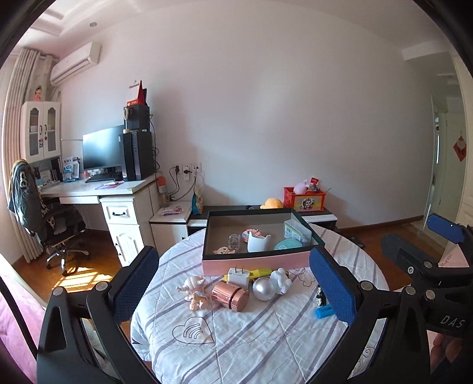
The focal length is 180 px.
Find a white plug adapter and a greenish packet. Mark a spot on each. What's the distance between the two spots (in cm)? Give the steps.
White plug adapter: pixel (238, 276), depth ≈ 31.3 cm
Greenish packet: pixel (296, 232), depth ≈ 44.1 cm
Offset in the image plane ≈ 16.1 cm
Depth offset = 44.1 - 31.3 = 12.8 cm
Total distance = √(offset in the image plane² + depth offset²) = √(16.1² + 12.8²) = 20.6 cm
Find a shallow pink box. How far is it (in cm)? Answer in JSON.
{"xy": [254, 261], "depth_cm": 36.7}
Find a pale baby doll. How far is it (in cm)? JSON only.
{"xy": [195, 292], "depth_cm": 27.3}
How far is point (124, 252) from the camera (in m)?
1.18
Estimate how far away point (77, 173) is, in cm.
147.8
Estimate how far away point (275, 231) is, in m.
0.55
